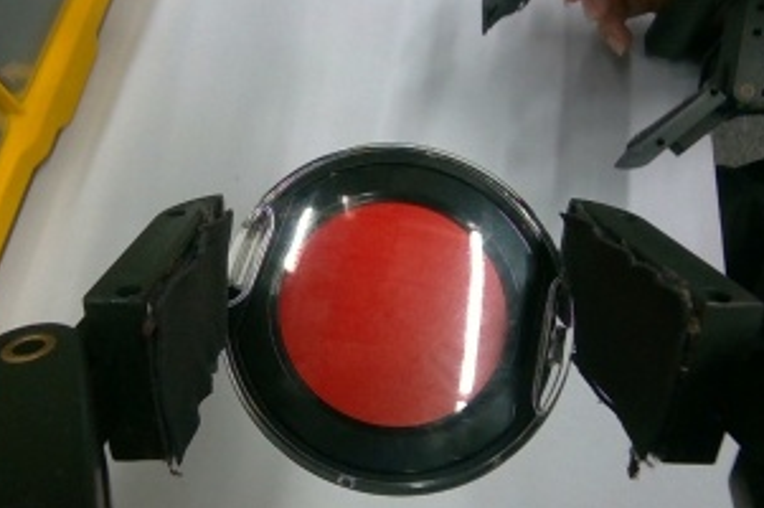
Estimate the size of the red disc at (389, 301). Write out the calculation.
Physical size ≈ 3.4 cm
Opposite edges: (366, 207), (419, 422)
Apparent size = √((419 − 366)² + (422 − 207)²) = 221 px
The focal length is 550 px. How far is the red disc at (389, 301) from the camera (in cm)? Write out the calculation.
Depth = focal length × physical size ÷ apparent size = 550 × 3.4 ÷ 221 = 8.5 cm
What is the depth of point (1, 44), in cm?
25.3
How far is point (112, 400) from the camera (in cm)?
6.7
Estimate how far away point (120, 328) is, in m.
0.064
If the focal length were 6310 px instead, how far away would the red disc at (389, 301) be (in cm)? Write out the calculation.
Depth = focal length × physical size ÷ apparent size = 6310 × 3.4 ÷ 221 = 97.1 cm
